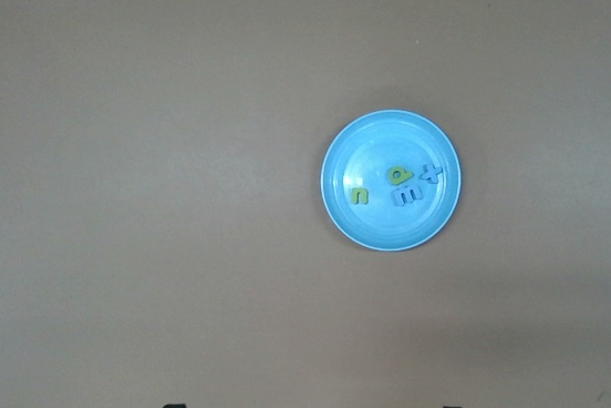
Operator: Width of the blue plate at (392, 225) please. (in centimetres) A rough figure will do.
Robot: 20
